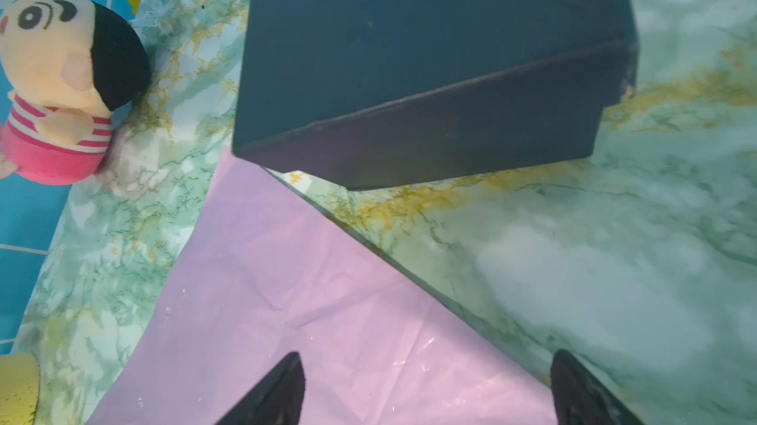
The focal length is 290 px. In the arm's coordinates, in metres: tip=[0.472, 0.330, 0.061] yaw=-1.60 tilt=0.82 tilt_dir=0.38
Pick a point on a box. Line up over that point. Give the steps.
Box: pixel (428, 58)
Spot straight below the gripper: (461, 344)
Error right in the picture: about 0.015 m, ignoring height (the point only appears left of the landing spot because of the viewpoint)
Error up in the picture: about 0.083 m
Picture right, in the arm's axes = (cos(yaw), sin(yaw)) = (cos(-1.60), sin(-1.60)) = (-0.029, -1.000)
Picture up, in the arm's axes = (-sin(yaw), cos(yaw)) = (1.000, -0.029)
Move = error right * picture right + error up * picture up = 0.015 * (-0.029, -1.000) + 0.083 * (1.000, -0.029) = (0.083, -0.017) m
Goal = tip + move = (0.472, 0.330) + (0.083, -0.017) = (0.555, 0.313) m
Distance to move = sqrt(0.083^2 + (-0.017)^2) = 0.085 m
Lined up before the move (within 0.02 m)? 0.085 >= 0.02, so no
